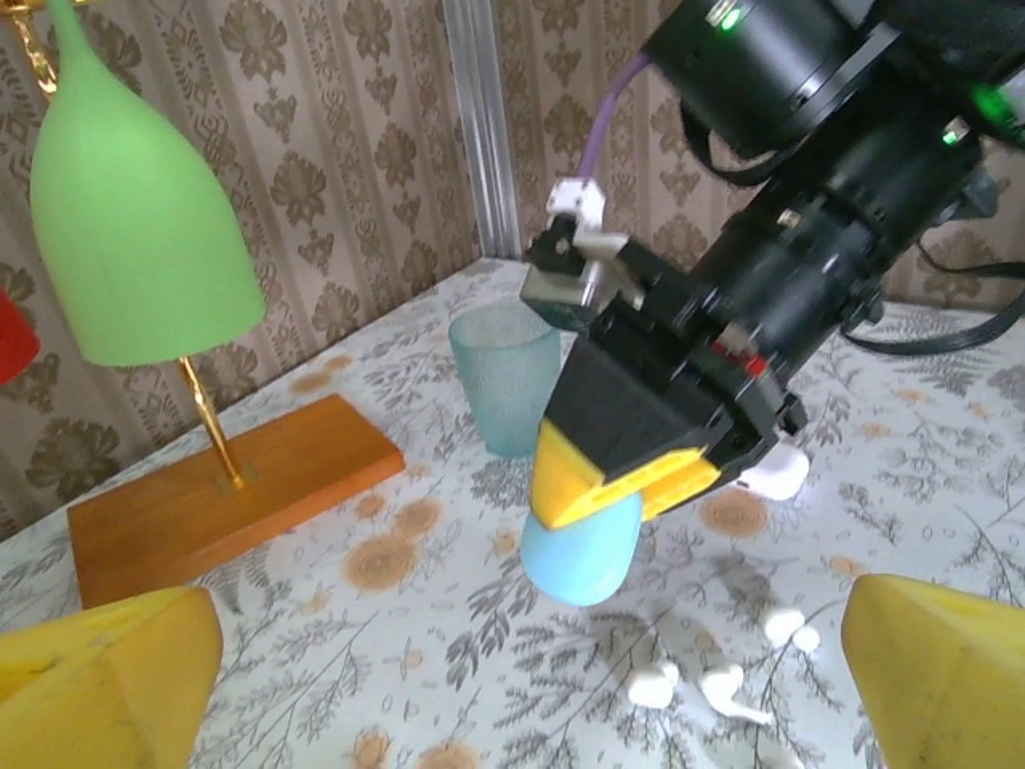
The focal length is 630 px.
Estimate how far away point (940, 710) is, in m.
0.070
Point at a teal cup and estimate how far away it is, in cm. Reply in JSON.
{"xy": [505, 377], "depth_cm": 40.9}
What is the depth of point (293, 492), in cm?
43.0
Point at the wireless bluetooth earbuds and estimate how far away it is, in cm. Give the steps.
Position in the image: (652, 688)
Opposite edges: (642, 705), (664, 660)
Apparent size = √((664 - 642)² + (705 - 660)²) = 50 px
Physical size ≈ 2.3 cm
Depth = focal length · physical size / apparent size = 630 · 2.3 / 50 = 29.0 cm
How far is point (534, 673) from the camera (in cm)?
30.8
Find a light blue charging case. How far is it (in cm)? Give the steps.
Position in the image: (577, 553)
Opposite edges: (524, 566), (636, 545)
Apparent size = √((636 - 524)² + (566 - 545)²) = 114 px
Physical size ≈ 4.4 cm
Depth = focal length · physical size / apparent size = 630 · 4.4 / 114 = 24.3 cm
